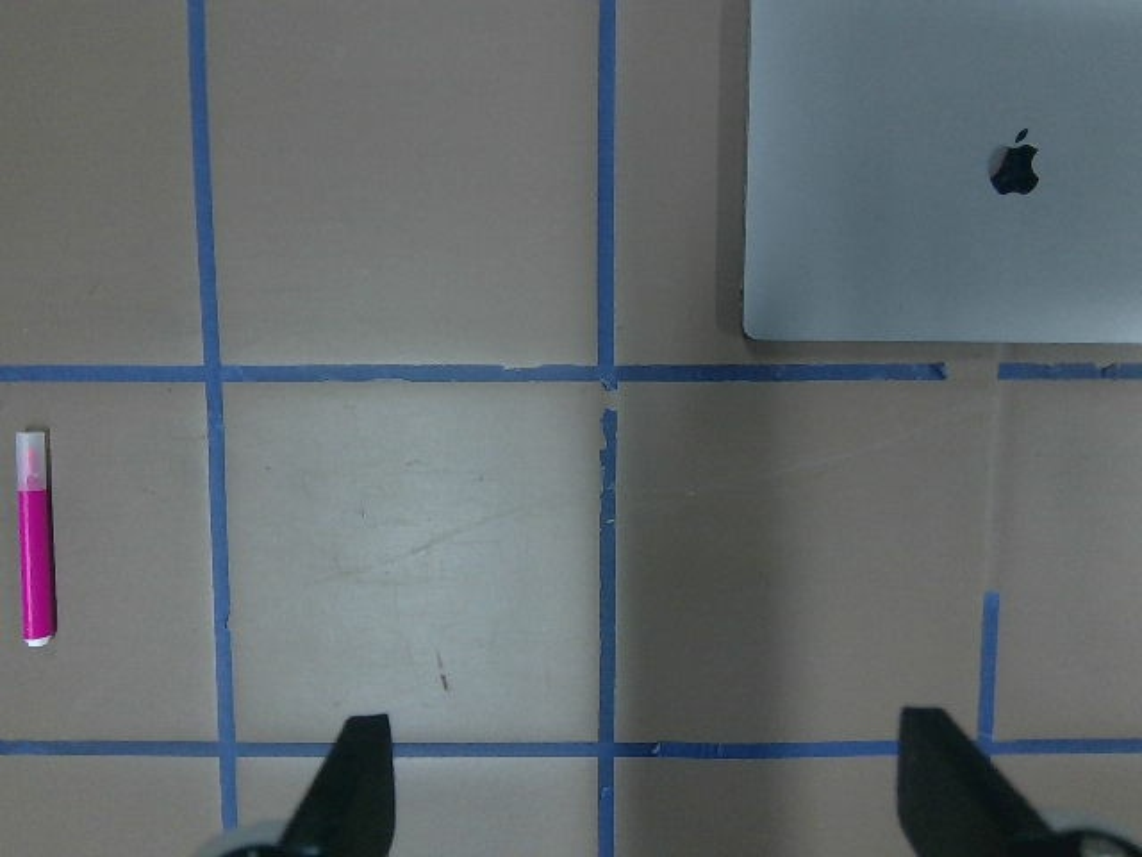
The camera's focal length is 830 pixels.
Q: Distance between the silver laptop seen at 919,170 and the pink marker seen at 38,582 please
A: 59.0 cm
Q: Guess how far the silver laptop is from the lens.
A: 48.6 cm
